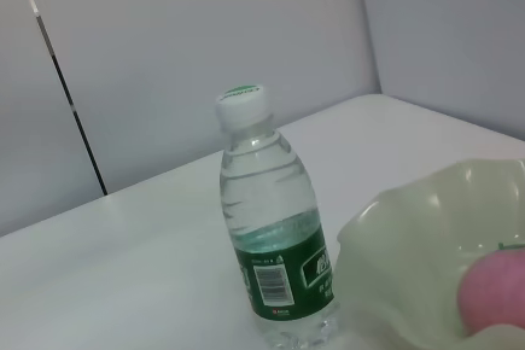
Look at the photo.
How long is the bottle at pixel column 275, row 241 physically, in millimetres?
Around 179 mm long.
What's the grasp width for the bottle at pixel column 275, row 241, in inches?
I'd estimate 2.3 in.
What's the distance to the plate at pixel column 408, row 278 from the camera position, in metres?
That's 0.509 m.
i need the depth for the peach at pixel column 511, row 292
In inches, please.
About 16.0 in from the camera.
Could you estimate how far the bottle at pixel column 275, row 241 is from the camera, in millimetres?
Approximately 457 mm.
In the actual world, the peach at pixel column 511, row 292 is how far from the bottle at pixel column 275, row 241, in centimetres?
13.5 cm or so.
